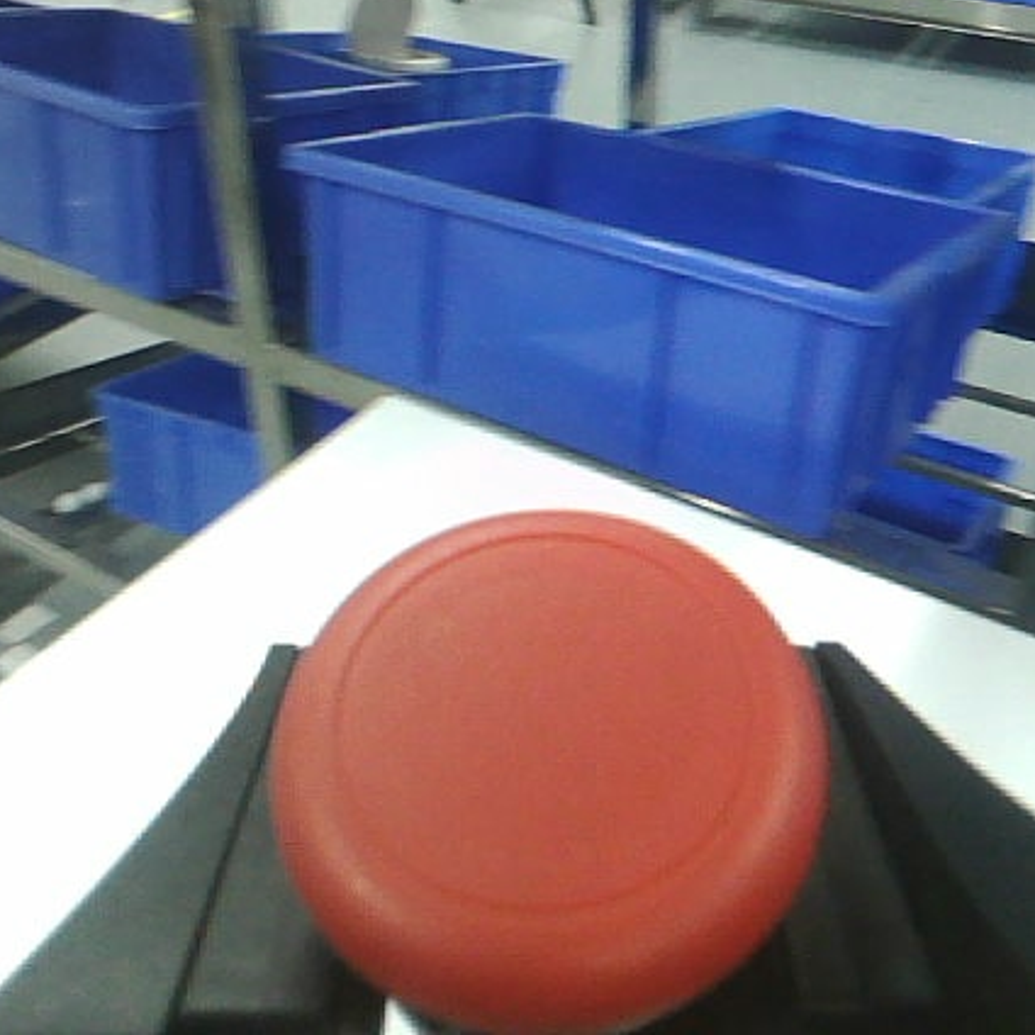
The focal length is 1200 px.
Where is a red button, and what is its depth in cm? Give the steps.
Location: (549, 748)
Endpoints: (361, 588), (736, 964)
Apparent size = √((736 − 361)² + (964 − 588)²) = 531 px
Physical size ≈ 4.0 cm
Depth = focal length × physical size / apparent size = 1200 × 4.0 / 531 = 9.0 cm
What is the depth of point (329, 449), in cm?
78.5
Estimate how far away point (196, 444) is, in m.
1.37
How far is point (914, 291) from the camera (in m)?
0.73
